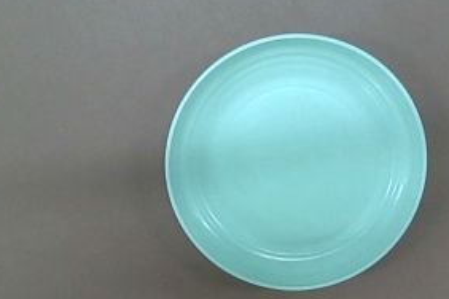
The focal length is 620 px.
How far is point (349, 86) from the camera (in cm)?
46.9
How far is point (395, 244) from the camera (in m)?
0.483
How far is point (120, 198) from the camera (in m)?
0.495
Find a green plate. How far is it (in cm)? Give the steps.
Location: (296, 163)
Opposite edges: (166, 162), (427, 162)
Size in pixels = 427 - 166 = 261 px
Real size ≈ 19.7 cm
Depth = focal length × real size / size in pixels = 620 × 19.7 / 261 = 46.8 cm
